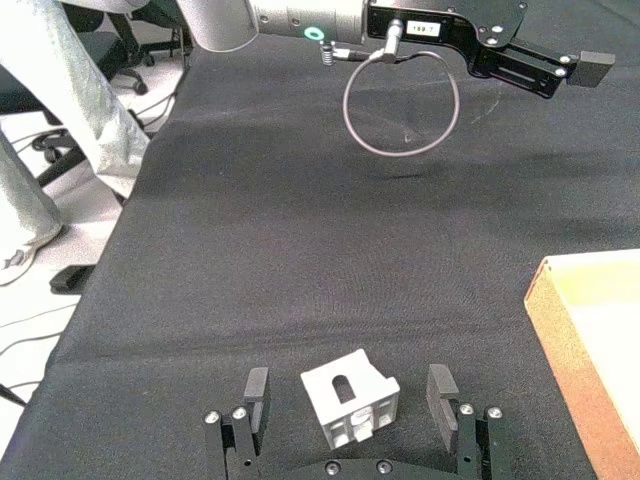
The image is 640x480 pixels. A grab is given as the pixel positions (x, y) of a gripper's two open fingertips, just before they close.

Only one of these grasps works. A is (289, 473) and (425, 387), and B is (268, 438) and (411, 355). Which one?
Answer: A

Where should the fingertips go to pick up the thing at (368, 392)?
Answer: [[278, 467], [432, 385]]

